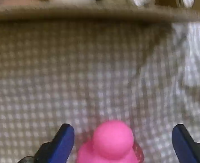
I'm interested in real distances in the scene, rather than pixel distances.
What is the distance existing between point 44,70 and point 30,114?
3.6cm

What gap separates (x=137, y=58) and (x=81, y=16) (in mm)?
58

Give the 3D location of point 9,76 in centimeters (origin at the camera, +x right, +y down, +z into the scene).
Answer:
(-7.4, -0.4, 12.8)

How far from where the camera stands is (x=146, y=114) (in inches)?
5.49

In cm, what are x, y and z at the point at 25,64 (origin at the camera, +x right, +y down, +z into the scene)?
(-6.0, -1.3, 13.0)

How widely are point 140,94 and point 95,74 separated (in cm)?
4.0

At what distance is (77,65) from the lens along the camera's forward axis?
13.5 centimetres

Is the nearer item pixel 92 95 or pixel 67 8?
pixel 67 8

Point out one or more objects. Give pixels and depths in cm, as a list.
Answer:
- pink rubber duck [109,160]: 10.5 cm
- checked bedspread [12,91]: 12.8 cm

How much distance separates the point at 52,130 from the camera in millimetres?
130

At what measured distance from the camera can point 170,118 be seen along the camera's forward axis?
140 mm

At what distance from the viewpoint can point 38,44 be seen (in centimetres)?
13.1

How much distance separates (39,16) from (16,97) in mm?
66

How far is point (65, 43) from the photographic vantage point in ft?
0.440

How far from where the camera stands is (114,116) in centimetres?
13.9

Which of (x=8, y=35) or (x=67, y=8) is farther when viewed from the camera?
(x=8, y=35)

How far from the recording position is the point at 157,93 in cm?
13.9
